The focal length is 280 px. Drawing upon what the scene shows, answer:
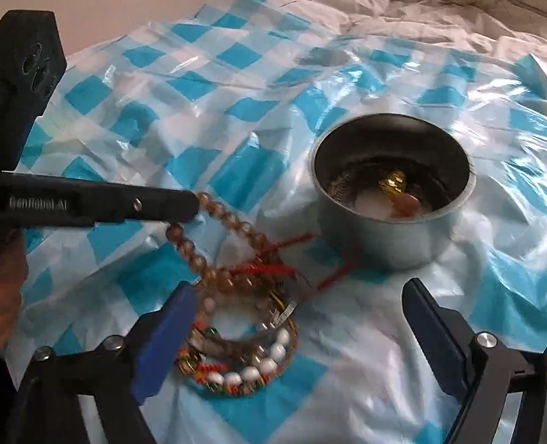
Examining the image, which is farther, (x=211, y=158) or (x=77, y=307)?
(x=211, y=158)

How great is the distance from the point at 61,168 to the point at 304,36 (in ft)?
1.536

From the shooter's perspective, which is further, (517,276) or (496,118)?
(496,118)

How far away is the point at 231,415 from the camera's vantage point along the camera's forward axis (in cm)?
11.7

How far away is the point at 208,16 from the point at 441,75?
0.459 meters

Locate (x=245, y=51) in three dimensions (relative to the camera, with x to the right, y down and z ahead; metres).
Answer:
(-0.052, -0.281, 0.406)

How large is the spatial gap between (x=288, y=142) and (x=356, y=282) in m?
0.126

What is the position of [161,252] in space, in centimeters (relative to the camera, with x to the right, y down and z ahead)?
(-8.6, 2.4, 20.4)

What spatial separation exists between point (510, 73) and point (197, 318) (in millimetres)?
492

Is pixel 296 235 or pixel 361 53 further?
pixel 361 53

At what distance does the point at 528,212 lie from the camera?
0.138 m

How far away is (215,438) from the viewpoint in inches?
4.18

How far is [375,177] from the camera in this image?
7.55 inches

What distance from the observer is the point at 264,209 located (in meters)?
0.205

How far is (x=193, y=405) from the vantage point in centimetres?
12.2

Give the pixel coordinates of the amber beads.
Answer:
(225,218)

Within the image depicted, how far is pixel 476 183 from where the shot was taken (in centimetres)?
17.0

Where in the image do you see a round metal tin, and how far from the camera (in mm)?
(381,241), 139 mm

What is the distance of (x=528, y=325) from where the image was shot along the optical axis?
0.095m
